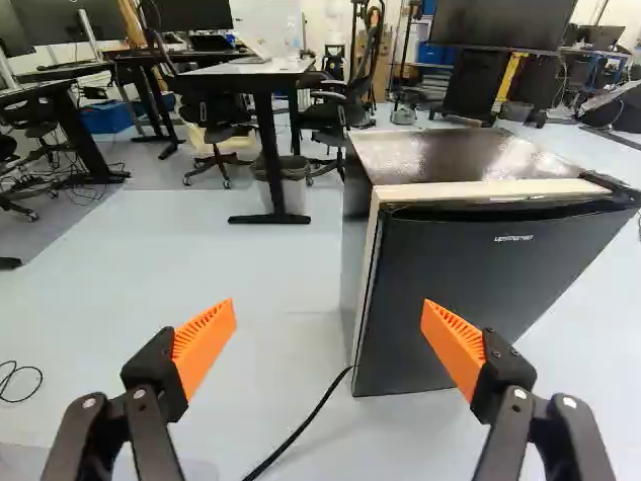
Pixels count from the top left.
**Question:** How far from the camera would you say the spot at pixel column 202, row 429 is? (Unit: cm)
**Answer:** around 78.4cm

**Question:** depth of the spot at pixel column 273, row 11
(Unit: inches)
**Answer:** around 141.4in

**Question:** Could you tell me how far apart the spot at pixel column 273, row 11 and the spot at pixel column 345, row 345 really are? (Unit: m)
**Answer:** around 4.624m

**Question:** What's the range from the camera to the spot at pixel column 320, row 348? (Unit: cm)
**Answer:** around 98.3cm

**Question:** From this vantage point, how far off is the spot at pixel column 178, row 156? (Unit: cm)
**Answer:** around 277.5cm

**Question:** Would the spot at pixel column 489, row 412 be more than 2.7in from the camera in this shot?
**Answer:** yes

